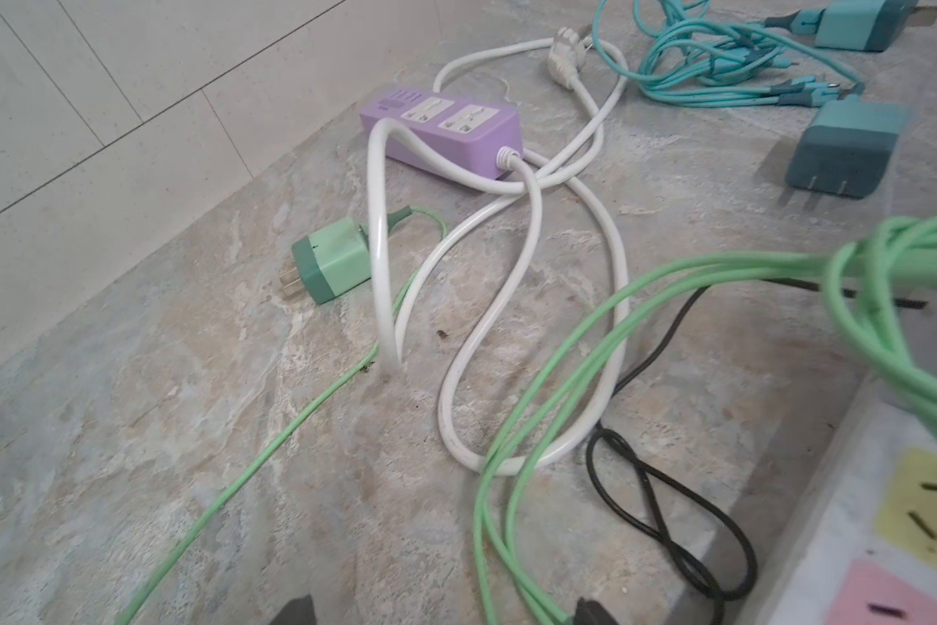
To make more packing room between the gripper and the green plug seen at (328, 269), which direction should the green plug be pushed, as seen from the camera, left or right?
A) right B) left
B)
Scanning this photo from bottom to top, which do you reach first, the green plug or the purple power strip?
A) the green plug B) the purple power strip
A)
